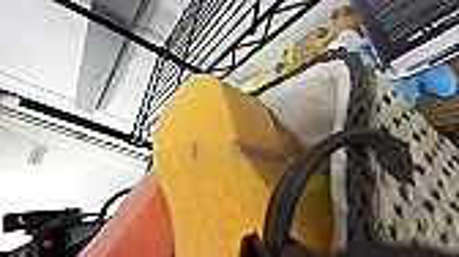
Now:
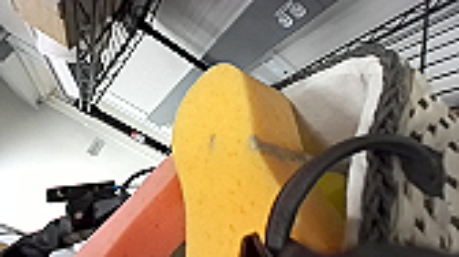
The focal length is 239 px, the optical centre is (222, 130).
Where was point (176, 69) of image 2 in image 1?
[74, 31]
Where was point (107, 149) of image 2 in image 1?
[51, 154]
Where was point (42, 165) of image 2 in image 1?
out of view
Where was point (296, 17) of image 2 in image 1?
out of view
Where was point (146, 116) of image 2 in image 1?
[71, 103]
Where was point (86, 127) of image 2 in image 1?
[21, 134]
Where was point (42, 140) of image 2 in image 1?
out of view
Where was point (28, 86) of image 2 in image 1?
out of view
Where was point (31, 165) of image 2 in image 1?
out of view
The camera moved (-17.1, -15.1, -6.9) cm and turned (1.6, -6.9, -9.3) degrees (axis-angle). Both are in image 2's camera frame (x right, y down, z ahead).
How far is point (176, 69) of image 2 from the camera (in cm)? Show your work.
Same point in image 1: (74, 31)
Lens distortion: small
Corrected for the turn = (74, 31) rotated by (-1.6, 6.9, 9.3) degrees = (128, 26)
Disparity in x = 128 − 176 = -48 px
Pixels from centre = 128 − 222 = -94 px
Depth = (focal length × move right − pixels from centre × move ahead) / disparity = (239 × (-17.1) − (-94) × (-6.9)) / (-48) = (-4086.9 − 648.6) / (-48) = -4735.5 / (-48) = 98.7 cm
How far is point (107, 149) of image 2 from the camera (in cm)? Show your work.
Same point in image 1: (51, 154)
Lens distortion: small
Corrected for the turn = (51, 154) rotated by (-1.6, 6.9, 9.3) degrees = (89, 135)
Disparity in x = 89 − 107 = -18 px
Pixels from centre = 89 − 222 = -133 px
Depth = (focal length × move right − pixels from centre × move ahead) / disparity = (239 × (-17.1) − (-133) × (-6.9)) / (-18) = (-4086.9 − 917.7) / (-18) = -5004.6 / (-18) = 278.0 cm
